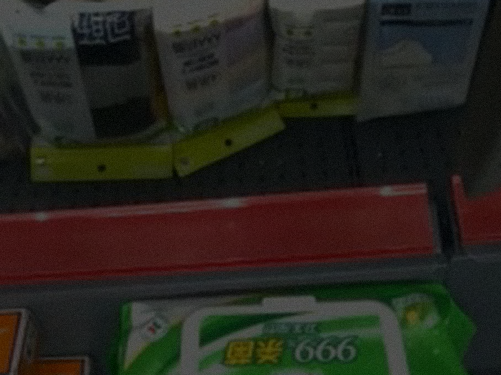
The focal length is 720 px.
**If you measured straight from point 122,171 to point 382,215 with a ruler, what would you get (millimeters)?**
473

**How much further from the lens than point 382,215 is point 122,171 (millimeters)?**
418

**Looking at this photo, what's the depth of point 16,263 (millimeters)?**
405

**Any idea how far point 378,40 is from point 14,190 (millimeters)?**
451

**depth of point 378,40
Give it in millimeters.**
740

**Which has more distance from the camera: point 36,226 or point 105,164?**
point 105,164

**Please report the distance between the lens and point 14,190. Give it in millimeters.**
855

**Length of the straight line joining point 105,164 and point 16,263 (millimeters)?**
416

